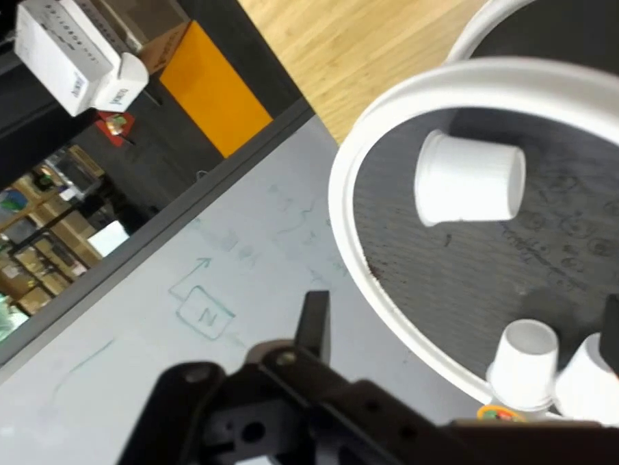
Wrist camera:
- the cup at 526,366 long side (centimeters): 6.6
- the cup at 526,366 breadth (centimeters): 4.3
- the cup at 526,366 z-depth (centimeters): 33.2
